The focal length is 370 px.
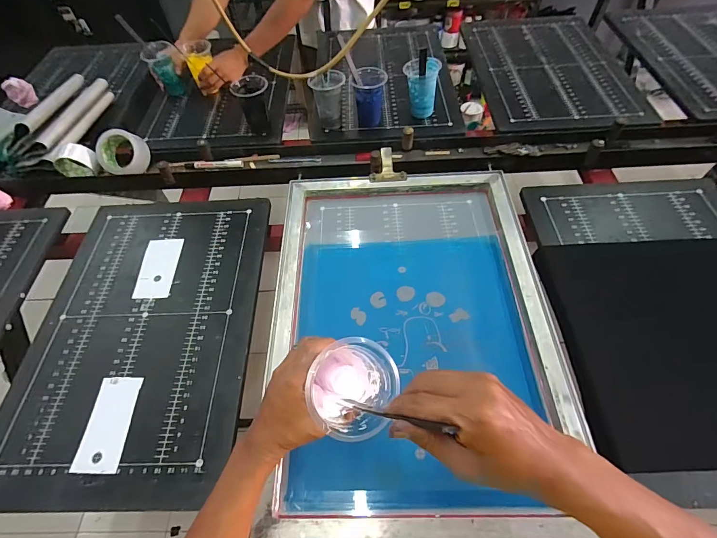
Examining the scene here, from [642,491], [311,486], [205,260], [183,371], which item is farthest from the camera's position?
[205,260]

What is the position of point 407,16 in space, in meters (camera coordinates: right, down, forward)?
(0.321, -1.669, 2.460)

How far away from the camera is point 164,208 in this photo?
33.59 inches

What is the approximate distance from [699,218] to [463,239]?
0.495m

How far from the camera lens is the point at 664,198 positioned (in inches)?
31.97

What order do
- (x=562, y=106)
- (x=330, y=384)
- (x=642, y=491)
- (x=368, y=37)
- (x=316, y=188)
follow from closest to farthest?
1. (x=642, y=491)
2. (x=330, y=384)
3. (x=316, y=188)
4. (x=562, y=106)
5. (x=368, y=37)

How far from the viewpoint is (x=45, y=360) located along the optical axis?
0.633 metres

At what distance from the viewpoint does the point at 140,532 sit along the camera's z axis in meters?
1.229

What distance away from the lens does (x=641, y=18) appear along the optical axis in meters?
1.348

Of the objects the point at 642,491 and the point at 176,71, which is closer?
the point at 642,491

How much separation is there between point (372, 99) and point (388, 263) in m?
0.459

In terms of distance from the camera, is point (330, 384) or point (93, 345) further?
point (93, 345)

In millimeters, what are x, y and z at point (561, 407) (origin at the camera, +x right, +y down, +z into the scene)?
(295, 202, 537)

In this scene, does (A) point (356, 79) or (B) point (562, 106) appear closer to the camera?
(A) point (356, 79)

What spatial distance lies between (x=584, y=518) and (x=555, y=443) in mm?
49

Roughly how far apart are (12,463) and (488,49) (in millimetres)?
1518

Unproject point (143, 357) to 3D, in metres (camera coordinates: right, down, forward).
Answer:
(-0.379, 0.157, 0.629)

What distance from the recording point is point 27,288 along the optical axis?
74.6 cm

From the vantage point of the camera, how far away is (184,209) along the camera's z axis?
0.869m

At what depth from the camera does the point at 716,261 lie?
74.3cm

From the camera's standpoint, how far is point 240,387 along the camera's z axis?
1.938 feet

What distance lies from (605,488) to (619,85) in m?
1.211

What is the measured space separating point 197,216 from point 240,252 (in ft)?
0.506
